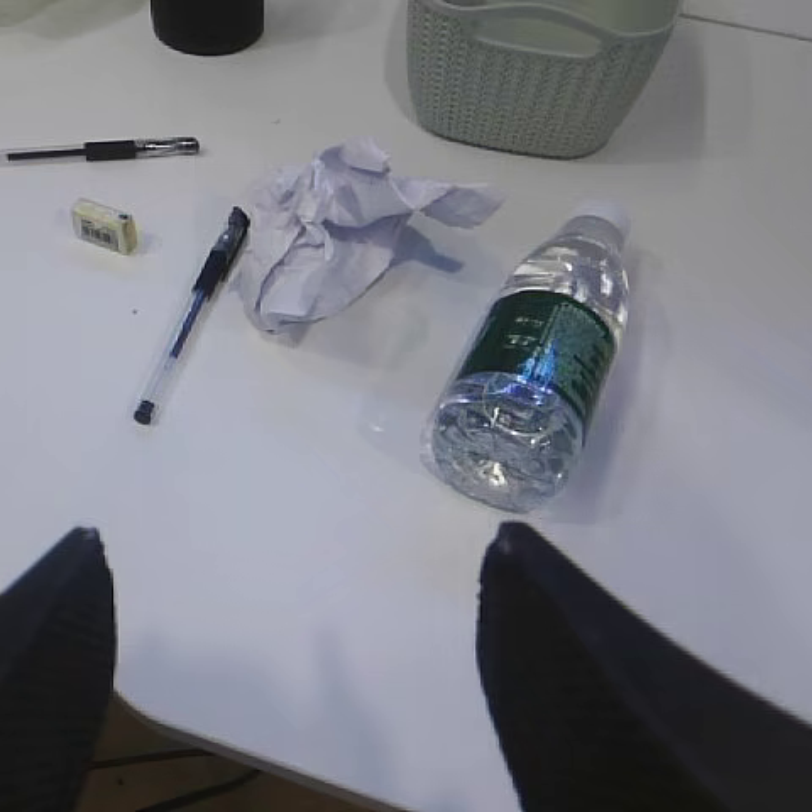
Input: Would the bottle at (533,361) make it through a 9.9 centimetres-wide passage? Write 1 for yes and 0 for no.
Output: 1
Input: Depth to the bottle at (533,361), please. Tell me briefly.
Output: The camera depth at the bottle at (533,361) is 34.3 centimetres.
